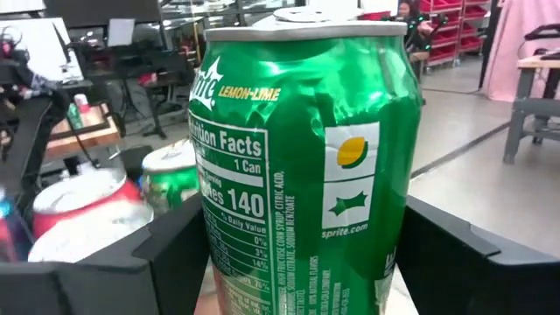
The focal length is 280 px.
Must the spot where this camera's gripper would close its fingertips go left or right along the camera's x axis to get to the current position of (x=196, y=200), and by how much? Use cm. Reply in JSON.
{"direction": "left", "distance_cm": 3.7}

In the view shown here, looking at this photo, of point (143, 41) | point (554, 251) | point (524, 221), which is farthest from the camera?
point (143, 41)

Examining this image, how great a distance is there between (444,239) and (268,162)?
0.050m

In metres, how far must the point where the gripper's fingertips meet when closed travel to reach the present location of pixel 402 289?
0.168

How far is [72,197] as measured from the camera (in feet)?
0.589

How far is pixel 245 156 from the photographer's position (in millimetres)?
62

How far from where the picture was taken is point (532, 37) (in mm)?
2119

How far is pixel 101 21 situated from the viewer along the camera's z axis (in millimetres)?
3587

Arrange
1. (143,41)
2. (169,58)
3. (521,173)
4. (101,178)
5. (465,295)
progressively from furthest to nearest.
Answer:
(143,41), (169,58), (521,173), (101,178), (465,295)

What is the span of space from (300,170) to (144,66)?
409.2 cm

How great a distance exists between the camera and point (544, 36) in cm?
205.0

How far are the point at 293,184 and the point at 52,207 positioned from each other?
17.8 centimetres

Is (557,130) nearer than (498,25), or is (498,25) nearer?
(557,130)

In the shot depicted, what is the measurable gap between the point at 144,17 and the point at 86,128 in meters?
3.366

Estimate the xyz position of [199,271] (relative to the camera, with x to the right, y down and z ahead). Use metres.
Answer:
(-0.024, 0.036, 0.086)

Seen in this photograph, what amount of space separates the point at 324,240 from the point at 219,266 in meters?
0.035

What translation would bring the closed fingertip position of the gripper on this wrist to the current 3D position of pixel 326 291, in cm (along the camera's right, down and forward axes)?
(0.2, 1.7, -3.5)

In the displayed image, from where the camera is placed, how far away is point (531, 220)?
161.7 centimetres

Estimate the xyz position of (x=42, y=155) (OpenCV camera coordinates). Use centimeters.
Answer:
(-45.1, 0.1, 53.9)

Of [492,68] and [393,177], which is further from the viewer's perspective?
[492,68]

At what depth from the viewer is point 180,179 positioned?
20.0 cm

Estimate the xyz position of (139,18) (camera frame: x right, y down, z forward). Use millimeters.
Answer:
(-1974, -1941, 4025)

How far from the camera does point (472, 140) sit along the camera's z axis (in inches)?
106.44

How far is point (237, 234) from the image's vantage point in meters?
0.071

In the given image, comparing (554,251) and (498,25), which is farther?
(498,25)

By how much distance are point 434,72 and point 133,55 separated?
543.1cm

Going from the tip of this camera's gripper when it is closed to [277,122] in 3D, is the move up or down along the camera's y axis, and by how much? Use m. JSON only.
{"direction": "up", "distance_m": 0.025}
